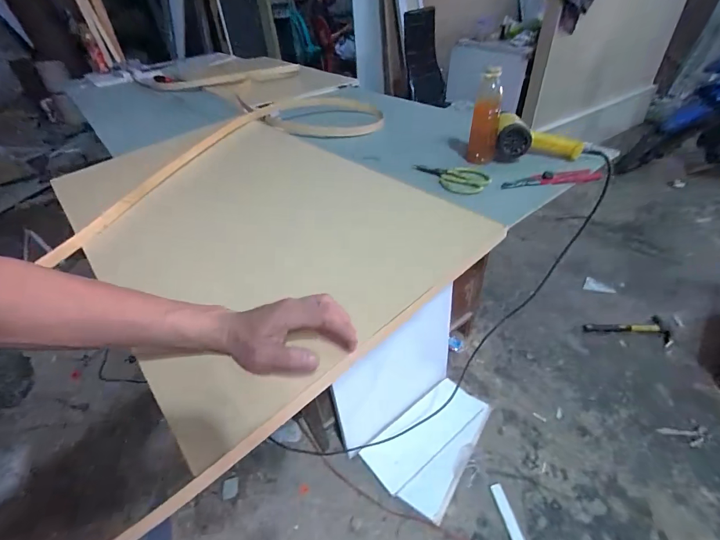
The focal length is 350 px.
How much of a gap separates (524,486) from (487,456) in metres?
0.119

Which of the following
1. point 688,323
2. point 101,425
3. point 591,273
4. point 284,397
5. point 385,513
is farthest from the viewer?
point 591,273

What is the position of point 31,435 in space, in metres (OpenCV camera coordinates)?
(-1.180, 0.596, 1.271)

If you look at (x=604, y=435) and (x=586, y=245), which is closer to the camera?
(x=604, y=435)

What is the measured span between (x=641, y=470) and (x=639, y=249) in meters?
1.222

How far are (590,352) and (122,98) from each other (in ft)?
8.032

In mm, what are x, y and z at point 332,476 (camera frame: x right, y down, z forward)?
(-84, 632, 1082)

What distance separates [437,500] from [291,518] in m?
0.419

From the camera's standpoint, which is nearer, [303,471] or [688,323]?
[303,471]

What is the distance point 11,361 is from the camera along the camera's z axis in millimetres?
1477

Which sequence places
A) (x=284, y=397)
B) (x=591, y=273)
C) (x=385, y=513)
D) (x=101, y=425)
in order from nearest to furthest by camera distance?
(x=284, y=397) < (x=385, y=513) < (x=101, y=425) < (x=591, y=273)

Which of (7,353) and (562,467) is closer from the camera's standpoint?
(562,467)

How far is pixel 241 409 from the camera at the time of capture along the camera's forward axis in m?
0.374

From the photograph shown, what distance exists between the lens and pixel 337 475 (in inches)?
42.67

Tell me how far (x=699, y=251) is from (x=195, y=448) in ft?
7.706

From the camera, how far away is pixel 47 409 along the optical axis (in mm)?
1346

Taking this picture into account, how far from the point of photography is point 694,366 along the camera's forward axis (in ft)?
4.318

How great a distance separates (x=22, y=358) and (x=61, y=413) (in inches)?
14.29

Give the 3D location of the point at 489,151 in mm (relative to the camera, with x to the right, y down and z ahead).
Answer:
(284, -260, 777)

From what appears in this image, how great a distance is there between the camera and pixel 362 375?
1.070 meters

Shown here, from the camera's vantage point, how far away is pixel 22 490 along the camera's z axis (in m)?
1.119

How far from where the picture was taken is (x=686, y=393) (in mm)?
1234

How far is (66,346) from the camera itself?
329 mm
